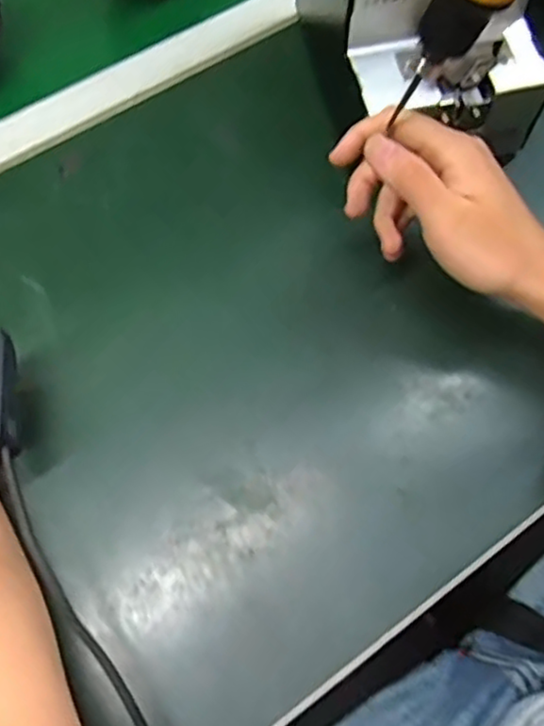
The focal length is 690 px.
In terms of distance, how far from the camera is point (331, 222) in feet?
1.56

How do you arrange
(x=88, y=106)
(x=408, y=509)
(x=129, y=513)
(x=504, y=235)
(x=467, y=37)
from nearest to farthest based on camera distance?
(x=467, y=37) < (x=504, y=235) < (x=408, y=509) < (x=129, y=513) < (x=88, y=106)

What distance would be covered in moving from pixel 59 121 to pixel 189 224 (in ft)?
0.46

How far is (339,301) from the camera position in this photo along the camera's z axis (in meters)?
0.47

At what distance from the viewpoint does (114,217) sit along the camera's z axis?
0.49m

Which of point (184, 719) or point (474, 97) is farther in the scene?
point (474, 97)

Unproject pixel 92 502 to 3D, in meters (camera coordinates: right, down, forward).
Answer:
(-0.112, 0.085, 0.443)

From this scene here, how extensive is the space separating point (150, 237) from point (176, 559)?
22.3cm

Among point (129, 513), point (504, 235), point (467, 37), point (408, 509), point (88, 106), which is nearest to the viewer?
point (467, 37)

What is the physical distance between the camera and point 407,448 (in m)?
0.43

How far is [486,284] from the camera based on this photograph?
37.9cm

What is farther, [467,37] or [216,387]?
[216,387]

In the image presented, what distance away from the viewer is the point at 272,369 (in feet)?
1.56

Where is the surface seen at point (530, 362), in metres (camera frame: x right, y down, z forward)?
(0.154, -0.002, 0.418)

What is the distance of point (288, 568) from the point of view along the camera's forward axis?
0.40 meters

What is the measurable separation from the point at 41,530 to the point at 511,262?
31.3 centimetres

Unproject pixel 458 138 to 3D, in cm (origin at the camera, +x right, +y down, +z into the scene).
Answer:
(10.5, -12.7, 37.6)

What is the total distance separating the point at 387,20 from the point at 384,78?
0.125 ft

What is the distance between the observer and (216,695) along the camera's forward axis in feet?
1.23

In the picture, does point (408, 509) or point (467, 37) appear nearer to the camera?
point (467, 37)

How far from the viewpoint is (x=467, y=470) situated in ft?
1.36

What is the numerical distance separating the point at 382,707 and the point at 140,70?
0.52 meters

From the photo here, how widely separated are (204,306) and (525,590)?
334mm
